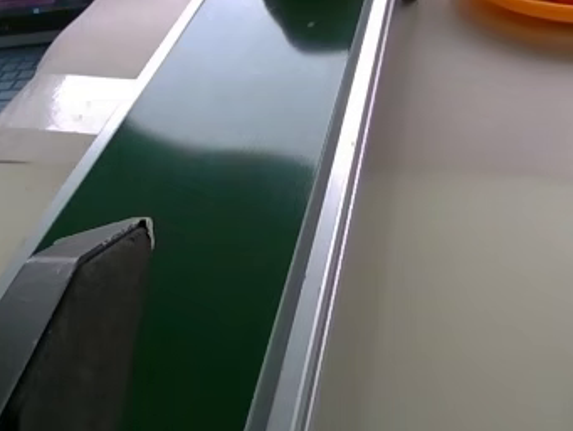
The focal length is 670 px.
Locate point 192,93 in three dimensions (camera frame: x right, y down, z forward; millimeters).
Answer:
(-35, -46, 253)

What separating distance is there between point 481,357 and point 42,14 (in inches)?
21.27

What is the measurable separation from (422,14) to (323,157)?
0.766ft

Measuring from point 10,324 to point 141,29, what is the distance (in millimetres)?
377

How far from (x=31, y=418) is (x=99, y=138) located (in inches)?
7.44

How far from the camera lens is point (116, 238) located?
0.089 meters

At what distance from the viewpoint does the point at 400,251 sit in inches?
9.84

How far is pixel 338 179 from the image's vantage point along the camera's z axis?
0.197 metres

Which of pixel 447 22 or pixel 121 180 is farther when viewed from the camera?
pixel 447 22

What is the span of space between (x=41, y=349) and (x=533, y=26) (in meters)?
0.369

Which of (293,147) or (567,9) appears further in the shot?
(567,9)

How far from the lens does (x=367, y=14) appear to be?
27.7 cm

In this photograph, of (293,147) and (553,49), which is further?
(553,49)

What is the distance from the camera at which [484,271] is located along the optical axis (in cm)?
23.5

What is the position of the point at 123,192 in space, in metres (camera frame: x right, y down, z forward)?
(-0.051, -0.007, 0.210)

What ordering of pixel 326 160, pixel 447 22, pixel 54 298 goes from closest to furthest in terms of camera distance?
pixel 54 298 < pixel 326 160 < pixel 447 22

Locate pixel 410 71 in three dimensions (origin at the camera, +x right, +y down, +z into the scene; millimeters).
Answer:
(67, -77, 351)

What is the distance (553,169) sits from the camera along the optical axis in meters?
0.269

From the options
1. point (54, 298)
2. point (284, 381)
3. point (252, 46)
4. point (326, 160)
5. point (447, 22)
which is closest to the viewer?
point (54, 298)

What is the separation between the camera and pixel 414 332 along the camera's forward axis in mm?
220

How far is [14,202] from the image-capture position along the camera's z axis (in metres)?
0.310

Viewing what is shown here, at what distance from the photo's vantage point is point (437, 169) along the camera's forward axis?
11.10 inches

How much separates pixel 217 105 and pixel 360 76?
0.174 feet
